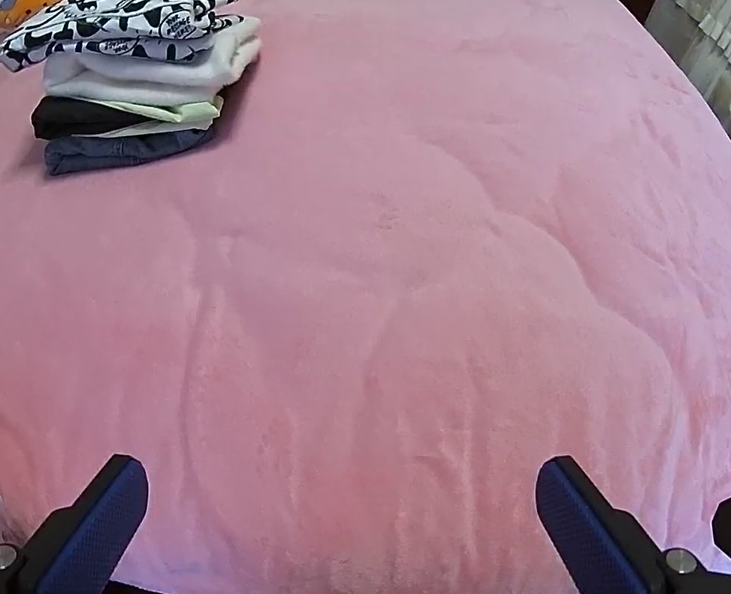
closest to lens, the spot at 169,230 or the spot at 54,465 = The spot at 54,465.
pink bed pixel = 377,271
